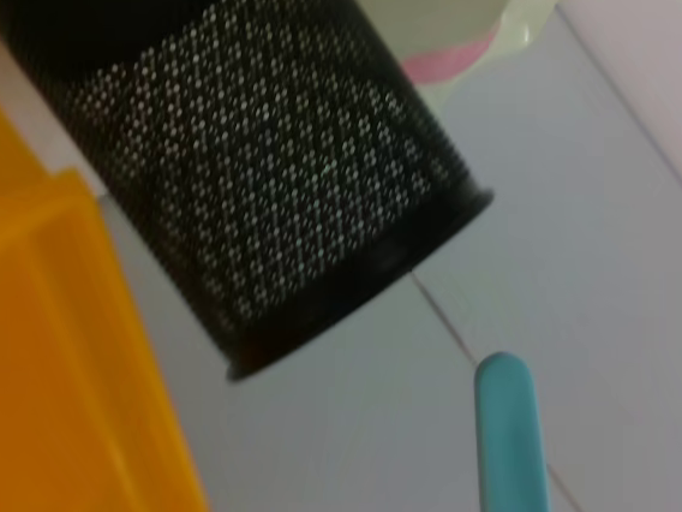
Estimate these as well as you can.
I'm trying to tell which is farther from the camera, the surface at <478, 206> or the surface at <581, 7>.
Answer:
The surface at <581, 7>
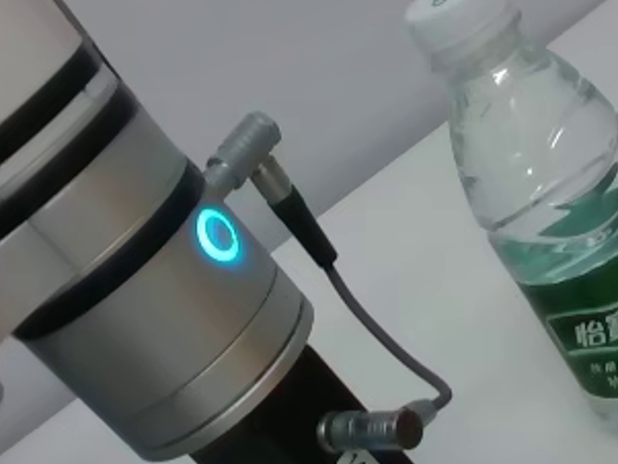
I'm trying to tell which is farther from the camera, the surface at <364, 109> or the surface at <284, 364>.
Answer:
The surface at <364, 109>
